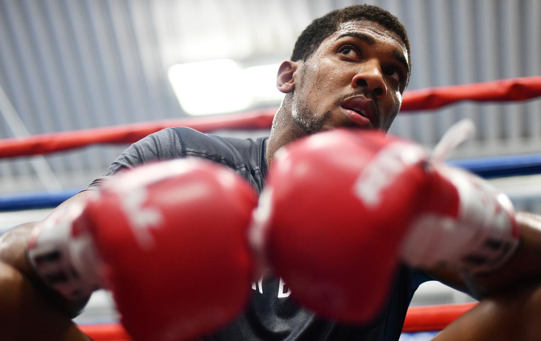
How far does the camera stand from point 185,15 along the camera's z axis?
281 cm

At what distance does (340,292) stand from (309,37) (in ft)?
3.23

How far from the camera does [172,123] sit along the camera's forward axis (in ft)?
4.64

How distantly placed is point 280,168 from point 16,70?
3.30m

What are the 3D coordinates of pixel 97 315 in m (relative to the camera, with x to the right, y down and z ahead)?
(-1.60, 1.34, 4.05)

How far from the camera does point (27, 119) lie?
334 cm

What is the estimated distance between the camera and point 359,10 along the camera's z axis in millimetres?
1163

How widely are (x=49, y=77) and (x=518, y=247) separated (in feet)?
10.8

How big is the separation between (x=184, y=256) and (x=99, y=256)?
105 mm

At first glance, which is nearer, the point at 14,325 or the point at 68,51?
the point at 14,325

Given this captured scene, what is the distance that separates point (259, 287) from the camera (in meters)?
0.83

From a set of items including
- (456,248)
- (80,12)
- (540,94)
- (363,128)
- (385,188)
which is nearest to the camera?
(385,188)

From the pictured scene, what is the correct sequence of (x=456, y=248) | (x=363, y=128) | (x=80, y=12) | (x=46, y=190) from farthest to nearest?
1. (x=46, y=190)
2. (x=80, y=12)
3. (x=363, y=128)
4. (x=456, y=248)

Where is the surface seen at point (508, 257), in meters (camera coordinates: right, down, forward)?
(0.31, 0.11, 0.57)

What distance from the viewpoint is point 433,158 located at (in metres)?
0.49

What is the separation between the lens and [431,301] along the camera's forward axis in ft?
12.5

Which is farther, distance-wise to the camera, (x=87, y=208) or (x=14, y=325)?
(x=14, y=325)

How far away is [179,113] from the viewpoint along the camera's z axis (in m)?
3.30

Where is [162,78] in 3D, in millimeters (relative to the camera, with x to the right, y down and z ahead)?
(-760, -651, 3096)

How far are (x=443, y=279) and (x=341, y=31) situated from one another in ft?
2.12

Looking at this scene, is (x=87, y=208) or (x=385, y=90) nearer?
(x=87, y=208)

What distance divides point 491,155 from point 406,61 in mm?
2576

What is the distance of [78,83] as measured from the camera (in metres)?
3.18
